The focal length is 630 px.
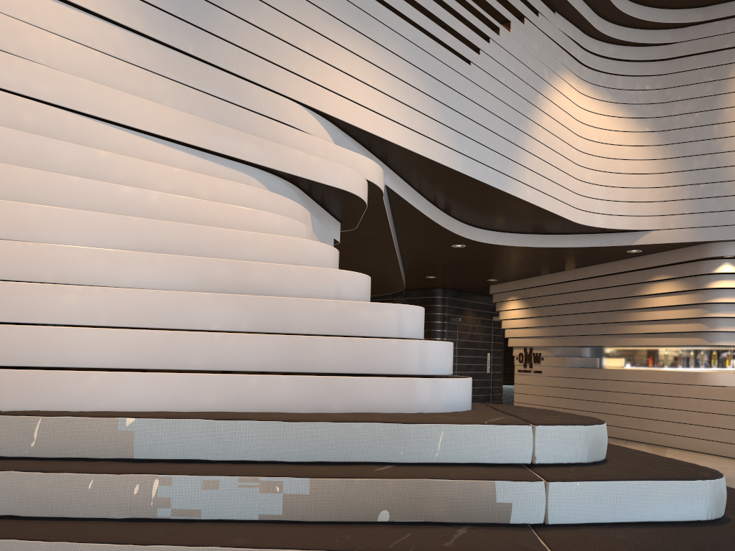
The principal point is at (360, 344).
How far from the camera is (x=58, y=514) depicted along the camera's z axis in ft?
7.33

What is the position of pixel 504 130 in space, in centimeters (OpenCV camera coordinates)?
(146, -216, 640)

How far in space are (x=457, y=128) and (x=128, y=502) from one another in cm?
465

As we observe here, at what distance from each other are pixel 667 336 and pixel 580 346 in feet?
8.07

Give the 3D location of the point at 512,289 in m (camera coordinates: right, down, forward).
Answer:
(2.94, -1.05, 12.18)

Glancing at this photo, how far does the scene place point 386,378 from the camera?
2.88 meters

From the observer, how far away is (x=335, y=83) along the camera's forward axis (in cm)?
456

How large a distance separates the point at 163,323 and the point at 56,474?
2.68 feet

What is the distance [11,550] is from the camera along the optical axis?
6.67 feet

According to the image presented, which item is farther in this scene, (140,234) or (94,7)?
(94,7)

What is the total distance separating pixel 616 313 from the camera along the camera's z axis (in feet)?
32.0

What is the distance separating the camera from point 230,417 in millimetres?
2481

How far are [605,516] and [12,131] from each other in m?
3.02

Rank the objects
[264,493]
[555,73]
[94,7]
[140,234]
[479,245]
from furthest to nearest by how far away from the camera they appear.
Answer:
[479,245] > [555,73] > [94,7] > [140,234] > [264,493]

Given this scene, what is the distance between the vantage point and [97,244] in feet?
9.54

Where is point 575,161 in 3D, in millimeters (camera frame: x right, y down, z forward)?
(2623, -2221, 7714)

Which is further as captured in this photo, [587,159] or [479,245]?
[479,245]

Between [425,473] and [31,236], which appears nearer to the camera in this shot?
[425,473]

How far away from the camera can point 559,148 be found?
7.38m

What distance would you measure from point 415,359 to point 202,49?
2.26 meters

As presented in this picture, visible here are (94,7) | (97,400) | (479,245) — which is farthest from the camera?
(479,245)

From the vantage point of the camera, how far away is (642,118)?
808 centimetres

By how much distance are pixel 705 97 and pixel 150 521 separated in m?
8.33
